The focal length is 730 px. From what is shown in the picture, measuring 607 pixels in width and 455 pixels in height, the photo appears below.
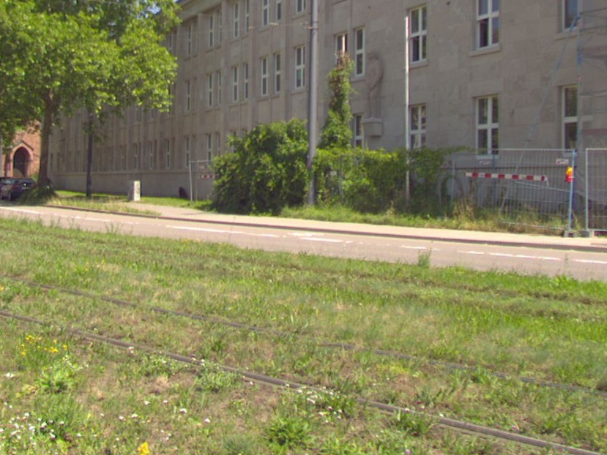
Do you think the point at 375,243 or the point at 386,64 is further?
the point at 386,64

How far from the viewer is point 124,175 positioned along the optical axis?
54.5m

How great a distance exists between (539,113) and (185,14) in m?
29.5

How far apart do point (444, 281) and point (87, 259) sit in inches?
218

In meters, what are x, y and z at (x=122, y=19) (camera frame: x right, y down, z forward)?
(-10.07, -11.30, 39.15)

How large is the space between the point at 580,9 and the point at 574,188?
4881mm

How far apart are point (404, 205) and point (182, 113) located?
88.0 ft

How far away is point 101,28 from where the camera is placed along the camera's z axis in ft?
131

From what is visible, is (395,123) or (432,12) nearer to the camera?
(432,12)

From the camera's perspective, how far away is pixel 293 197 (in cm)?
2489

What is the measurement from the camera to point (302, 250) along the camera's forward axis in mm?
15454

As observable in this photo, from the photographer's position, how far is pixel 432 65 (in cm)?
2616

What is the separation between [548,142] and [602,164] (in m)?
3.38

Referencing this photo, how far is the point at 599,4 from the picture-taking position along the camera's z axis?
19592 millimetres

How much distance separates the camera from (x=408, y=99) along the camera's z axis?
89.5 ft

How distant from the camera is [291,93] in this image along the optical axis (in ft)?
114

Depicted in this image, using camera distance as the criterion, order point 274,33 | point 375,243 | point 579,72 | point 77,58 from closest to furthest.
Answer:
point 375,243, point 579,72, point 77,58, point 274,33

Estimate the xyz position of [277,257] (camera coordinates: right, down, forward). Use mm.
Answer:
(-484, 512, 13090)

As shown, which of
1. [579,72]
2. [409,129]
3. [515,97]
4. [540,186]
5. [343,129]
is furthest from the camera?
[409,129]

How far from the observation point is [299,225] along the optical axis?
2159 cm

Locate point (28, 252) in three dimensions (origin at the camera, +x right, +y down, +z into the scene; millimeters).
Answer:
(-4796, 463, 12319)

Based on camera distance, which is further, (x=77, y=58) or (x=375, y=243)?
(x=77, y=58)

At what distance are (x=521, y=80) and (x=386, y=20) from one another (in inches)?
273
